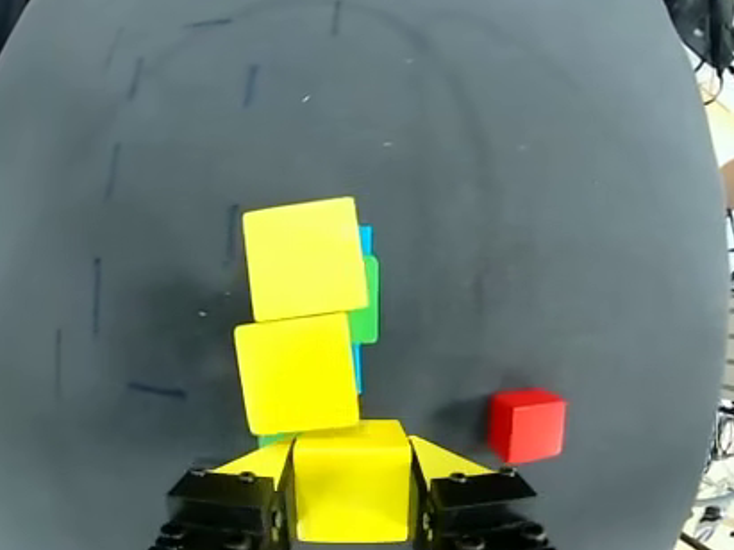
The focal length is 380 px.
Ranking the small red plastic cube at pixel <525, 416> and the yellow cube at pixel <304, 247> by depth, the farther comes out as the small red plastic cube.
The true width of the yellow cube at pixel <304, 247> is 3.0 centimetres.
